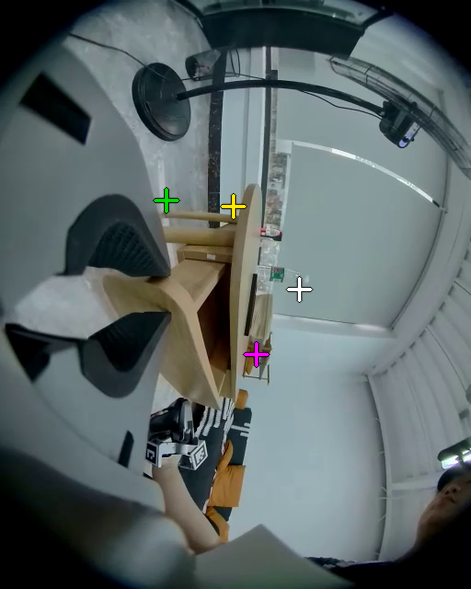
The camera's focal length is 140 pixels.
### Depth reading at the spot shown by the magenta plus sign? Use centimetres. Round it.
~202 centimetres

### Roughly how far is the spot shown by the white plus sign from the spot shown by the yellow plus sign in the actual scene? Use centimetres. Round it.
~114 centimetres

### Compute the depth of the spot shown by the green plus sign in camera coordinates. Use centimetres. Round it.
~64 centimetres

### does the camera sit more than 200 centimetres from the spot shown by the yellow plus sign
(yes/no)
no

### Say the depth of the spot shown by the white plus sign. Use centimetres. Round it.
~156 centimetres

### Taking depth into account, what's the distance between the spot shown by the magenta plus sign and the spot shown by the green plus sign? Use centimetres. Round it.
~211 centimetres

